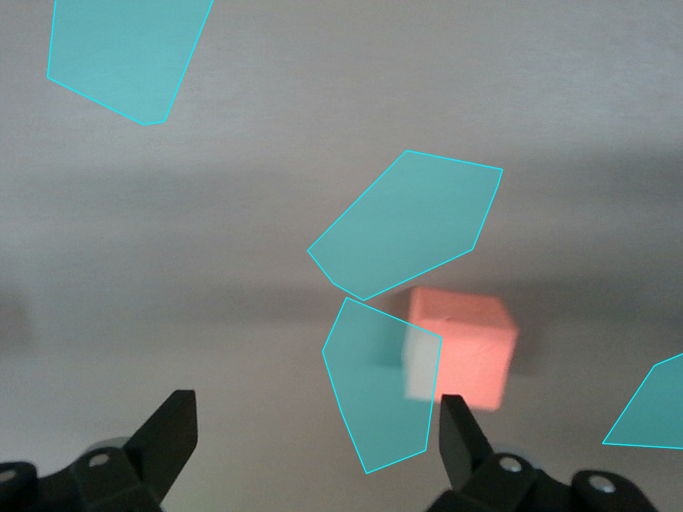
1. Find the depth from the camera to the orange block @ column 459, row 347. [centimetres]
about 26.6 centimeters
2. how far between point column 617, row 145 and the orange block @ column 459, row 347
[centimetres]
about 16.9 centimeters
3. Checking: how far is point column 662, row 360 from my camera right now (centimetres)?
about 31.0 centimeters
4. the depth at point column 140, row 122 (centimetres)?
about 30.2 centimeters
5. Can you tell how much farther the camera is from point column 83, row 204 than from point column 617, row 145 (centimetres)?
about 5.8 centimeters
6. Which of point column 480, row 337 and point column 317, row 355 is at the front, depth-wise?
point column 480, row 337
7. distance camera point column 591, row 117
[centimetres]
about 26.6 centimeters
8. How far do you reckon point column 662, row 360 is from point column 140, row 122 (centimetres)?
about 42.9 centimeters
